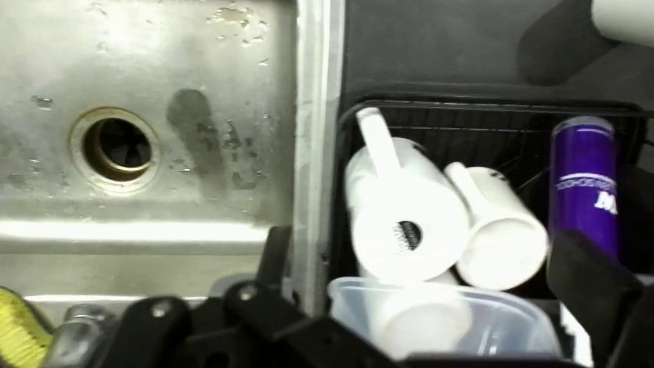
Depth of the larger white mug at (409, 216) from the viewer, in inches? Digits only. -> 13
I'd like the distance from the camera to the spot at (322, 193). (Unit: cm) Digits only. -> 48
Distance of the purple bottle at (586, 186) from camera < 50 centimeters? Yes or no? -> yes
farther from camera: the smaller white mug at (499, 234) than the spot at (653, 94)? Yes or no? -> no
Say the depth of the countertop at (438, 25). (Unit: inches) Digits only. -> 17
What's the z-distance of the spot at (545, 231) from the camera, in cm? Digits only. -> 36
